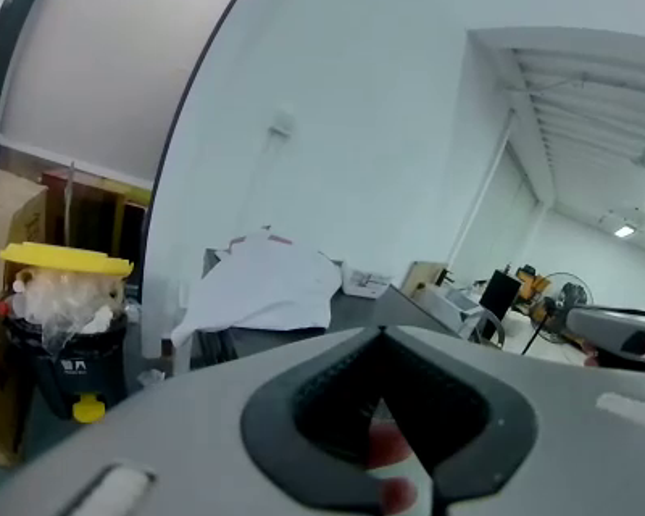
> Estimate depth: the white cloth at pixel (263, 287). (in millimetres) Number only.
452
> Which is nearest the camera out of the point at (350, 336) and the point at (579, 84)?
point at (350, 336)
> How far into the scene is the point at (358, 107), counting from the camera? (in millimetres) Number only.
967
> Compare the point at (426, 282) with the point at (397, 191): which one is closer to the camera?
point at (397, 191)
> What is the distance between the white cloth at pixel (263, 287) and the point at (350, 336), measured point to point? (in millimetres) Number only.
364
